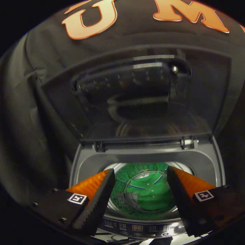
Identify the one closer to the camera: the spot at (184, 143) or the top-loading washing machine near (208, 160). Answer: I'd say the top-loading washing machine near (208, 160).
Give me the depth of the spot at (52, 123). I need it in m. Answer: The depth is 0.659m.
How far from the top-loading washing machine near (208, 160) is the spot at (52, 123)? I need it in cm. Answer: roughly 84.9cm
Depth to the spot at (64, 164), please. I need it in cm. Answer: It's 71.6cm away.
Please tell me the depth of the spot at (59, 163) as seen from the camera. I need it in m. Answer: I'd say 0.650m.
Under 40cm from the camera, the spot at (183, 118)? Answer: yes
